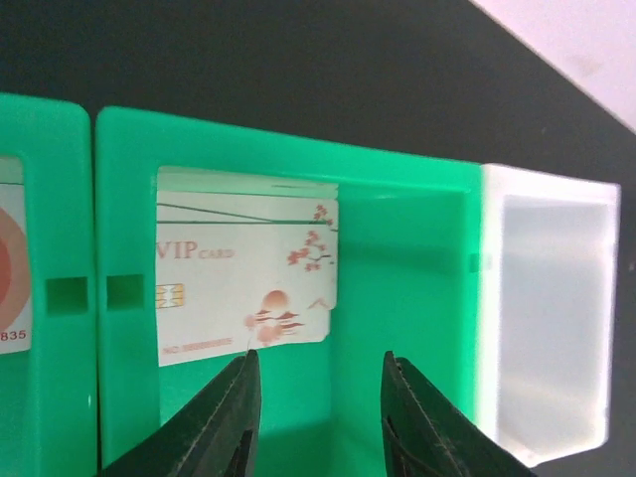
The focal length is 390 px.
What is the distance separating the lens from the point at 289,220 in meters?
0.175

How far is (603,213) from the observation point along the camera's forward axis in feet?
0.657

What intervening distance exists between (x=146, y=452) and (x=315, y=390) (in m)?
0.148

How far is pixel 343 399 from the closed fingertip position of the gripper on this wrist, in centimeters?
10.4

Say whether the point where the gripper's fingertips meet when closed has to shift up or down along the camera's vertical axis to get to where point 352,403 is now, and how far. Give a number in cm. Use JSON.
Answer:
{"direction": "down", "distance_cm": 4.4}

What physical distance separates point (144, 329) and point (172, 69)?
11.7cm

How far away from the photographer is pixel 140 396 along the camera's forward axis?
7.7 cm

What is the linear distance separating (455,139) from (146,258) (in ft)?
0.722

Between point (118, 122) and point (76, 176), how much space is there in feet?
0.041

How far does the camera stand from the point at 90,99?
0.453ft

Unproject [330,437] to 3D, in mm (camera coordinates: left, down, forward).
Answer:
(-6, 100, 198)

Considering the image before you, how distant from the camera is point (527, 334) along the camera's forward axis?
236mm

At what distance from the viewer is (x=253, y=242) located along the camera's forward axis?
16.6 centimetres

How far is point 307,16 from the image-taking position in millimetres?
184

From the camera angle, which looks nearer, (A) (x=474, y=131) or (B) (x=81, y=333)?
(B) (x=81, y=333)

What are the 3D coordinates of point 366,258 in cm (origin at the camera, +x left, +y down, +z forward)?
(-2.1, 0.8, 17.6)

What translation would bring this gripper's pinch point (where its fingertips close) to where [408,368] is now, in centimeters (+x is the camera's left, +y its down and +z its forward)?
(-1.8, -0.6, -1.4)

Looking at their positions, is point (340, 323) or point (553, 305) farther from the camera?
point (553, 305)

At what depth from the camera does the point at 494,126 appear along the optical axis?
269mm

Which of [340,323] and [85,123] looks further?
[340,323]

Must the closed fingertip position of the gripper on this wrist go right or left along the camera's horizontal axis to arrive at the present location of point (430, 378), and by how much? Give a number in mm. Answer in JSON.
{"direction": "right", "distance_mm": 42}

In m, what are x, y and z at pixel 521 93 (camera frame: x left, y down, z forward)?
(-0.149, -0.109, 0.285)

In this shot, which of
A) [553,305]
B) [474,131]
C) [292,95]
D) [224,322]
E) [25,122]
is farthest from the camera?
[474,131]

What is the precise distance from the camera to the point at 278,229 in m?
0.172

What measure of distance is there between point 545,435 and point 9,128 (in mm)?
282

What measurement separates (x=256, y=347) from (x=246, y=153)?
107 millimetres

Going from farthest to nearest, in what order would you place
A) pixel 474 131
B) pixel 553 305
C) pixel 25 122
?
1. pixel 474 131
2. pixel 553 305
3. pixel 25 122
